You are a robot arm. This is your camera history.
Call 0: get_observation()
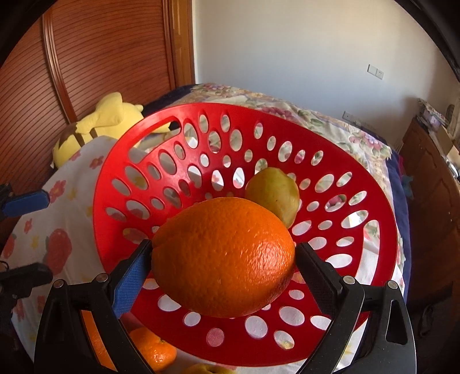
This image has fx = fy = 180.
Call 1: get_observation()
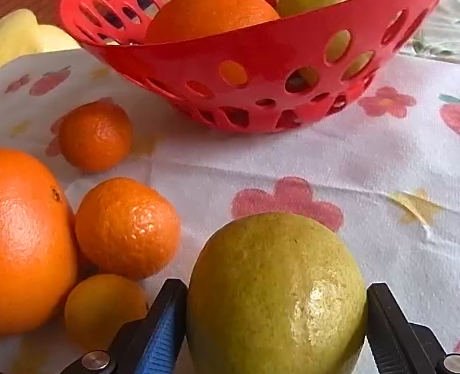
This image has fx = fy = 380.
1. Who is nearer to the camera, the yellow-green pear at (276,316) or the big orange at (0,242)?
the yellow-green pear
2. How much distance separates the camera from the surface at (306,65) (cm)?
14.4 cm
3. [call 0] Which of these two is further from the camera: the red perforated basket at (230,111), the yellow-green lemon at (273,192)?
the red perforated basket
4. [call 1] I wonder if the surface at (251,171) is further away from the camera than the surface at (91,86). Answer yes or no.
no
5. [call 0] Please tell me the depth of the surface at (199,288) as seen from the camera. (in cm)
7.0 cm
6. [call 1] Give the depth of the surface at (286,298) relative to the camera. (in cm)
9.0 cm
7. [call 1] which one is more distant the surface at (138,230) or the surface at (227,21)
the surface at (227,21)
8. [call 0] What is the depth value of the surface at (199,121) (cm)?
19.7 cm
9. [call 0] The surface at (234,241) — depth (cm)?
7.7 cm
